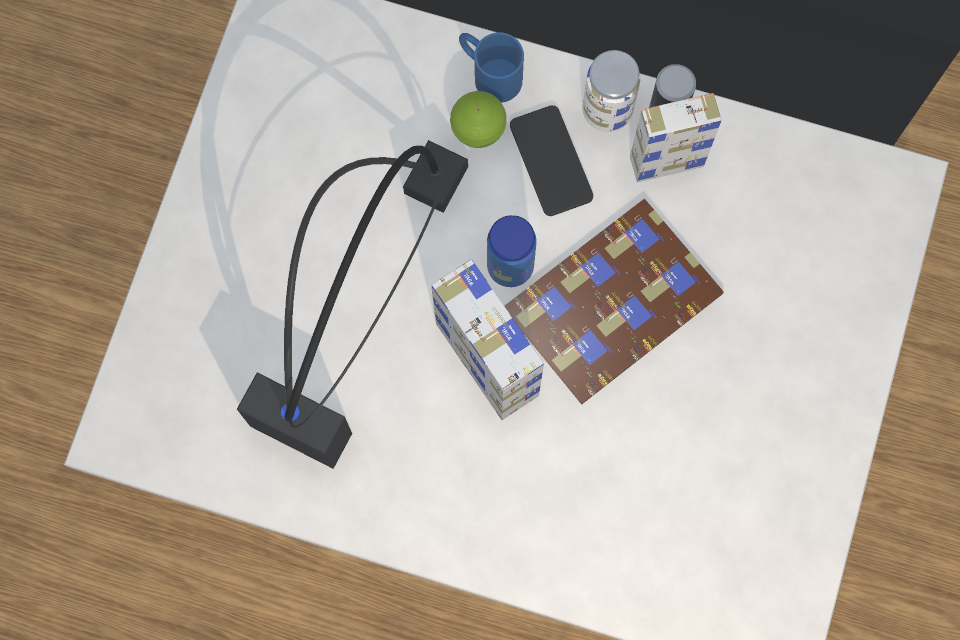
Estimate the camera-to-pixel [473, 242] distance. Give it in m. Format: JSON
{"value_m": 2.31}
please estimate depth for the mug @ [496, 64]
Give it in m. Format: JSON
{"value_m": 2.37}
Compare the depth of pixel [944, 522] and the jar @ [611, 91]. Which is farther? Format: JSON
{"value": "pixel [944, 522]"}
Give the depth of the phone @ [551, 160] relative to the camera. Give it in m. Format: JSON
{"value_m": 2.33}
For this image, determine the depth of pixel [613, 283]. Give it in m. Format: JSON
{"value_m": 2.28}
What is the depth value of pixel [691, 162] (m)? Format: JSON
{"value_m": 2.30}
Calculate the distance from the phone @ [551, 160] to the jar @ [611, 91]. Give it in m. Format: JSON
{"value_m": 0.16}
